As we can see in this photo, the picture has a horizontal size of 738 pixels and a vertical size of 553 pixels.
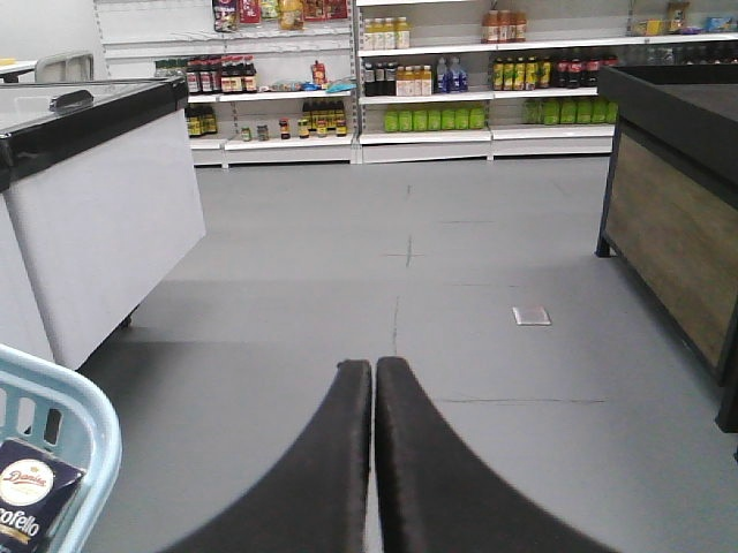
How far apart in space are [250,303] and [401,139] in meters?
2.10

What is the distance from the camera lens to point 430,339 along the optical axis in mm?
1887

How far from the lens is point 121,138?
1.41 m

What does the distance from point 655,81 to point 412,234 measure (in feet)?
3.87

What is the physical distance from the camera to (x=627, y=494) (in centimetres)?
127.8

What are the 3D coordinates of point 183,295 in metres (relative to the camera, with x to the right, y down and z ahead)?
(-0.723, 0.147, 2.261)

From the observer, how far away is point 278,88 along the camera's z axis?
13.050ft

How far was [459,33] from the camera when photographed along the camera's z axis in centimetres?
394.7

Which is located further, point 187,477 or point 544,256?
point 544,256

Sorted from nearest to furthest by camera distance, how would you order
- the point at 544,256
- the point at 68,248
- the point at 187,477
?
the point at 68,248 < the point at 187,477 < the point at 544,256

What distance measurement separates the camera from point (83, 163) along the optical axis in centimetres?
125.7

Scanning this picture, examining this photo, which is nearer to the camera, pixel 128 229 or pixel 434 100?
pixel 128 229

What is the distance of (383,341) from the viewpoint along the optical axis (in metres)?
1.89

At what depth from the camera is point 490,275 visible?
2.29 m

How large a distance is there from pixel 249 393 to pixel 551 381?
0.88m

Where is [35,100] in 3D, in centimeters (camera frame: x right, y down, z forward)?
(-78.5, -37.4, 136.2)

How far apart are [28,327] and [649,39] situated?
3.75m

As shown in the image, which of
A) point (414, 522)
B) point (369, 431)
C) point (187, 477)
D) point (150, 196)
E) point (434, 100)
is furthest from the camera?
point (434, 100)

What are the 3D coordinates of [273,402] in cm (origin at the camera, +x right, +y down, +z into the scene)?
(-26.5, 41.1, 162.4)

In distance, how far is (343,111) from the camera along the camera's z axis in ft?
13.55

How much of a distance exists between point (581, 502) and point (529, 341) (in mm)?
649

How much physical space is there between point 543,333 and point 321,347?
735 millimetres

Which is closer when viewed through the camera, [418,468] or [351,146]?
[418,468]
